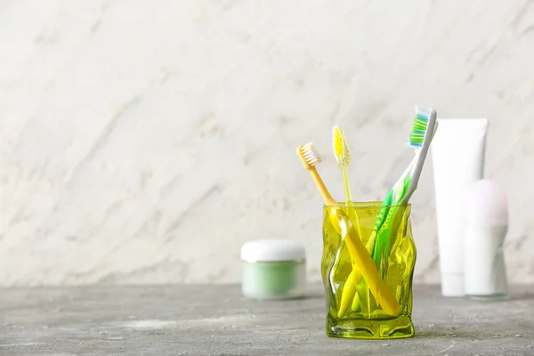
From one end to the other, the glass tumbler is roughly 0.11 metres.
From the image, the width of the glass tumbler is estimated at 0.07 metres.
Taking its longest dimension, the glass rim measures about 0.07 metres.
